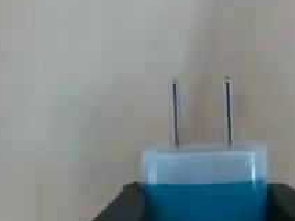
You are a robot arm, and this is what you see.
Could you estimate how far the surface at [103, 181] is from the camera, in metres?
0.13

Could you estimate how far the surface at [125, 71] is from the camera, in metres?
0.13

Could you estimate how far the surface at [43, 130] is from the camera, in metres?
0.13

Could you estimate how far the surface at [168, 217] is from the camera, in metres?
0.10

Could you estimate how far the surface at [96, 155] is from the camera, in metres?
0.13

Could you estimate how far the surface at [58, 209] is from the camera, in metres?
0.13

